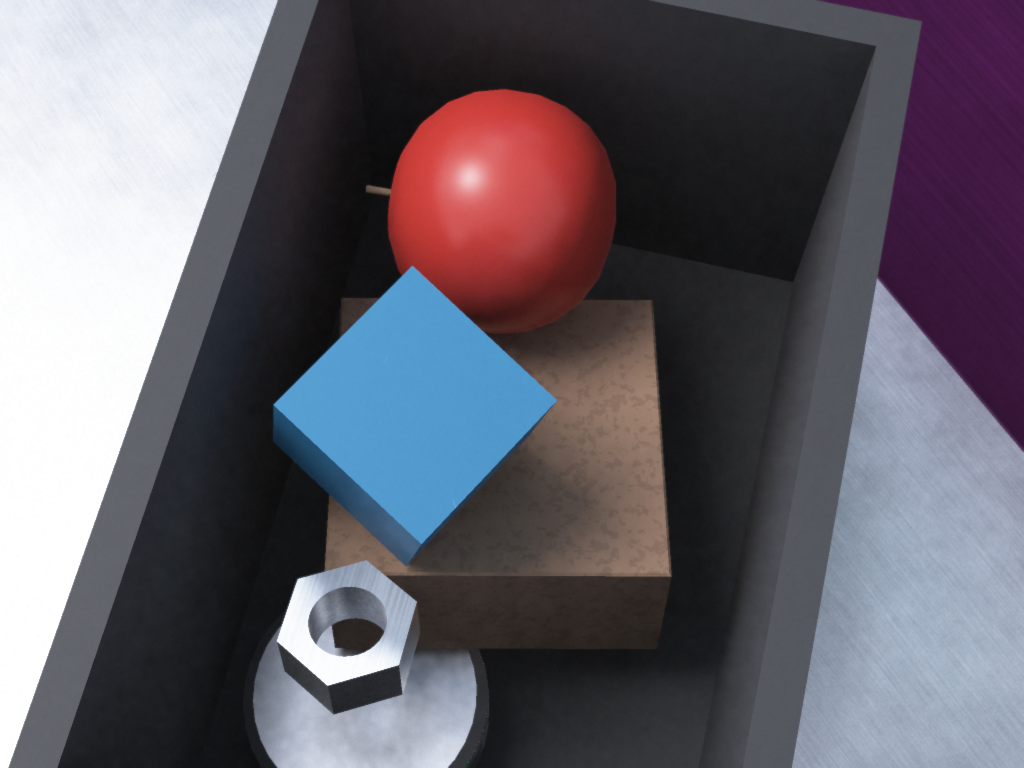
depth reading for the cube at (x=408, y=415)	20 inches
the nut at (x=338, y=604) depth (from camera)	21 inches
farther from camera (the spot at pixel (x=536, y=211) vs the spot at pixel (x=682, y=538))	the spot at pixel (x=682, y=538)
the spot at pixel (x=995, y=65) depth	37 inches
